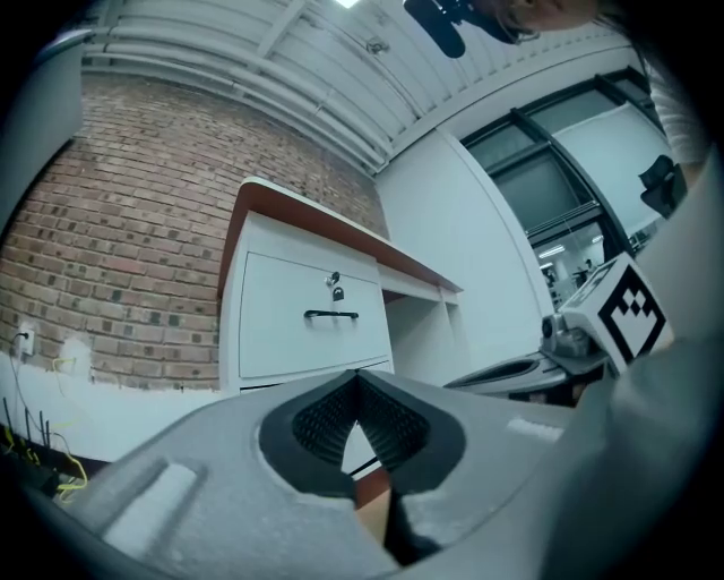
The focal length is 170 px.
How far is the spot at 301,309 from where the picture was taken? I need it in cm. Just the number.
26.2

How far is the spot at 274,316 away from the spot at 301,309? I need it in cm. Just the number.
4.6

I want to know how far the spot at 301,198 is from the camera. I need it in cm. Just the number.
25.4

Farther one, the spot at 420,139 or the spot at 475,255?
spot at 420,139

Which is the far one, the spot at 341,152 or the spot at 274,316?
spot at 341,152

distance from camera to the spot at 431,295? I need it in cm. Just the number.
73.2

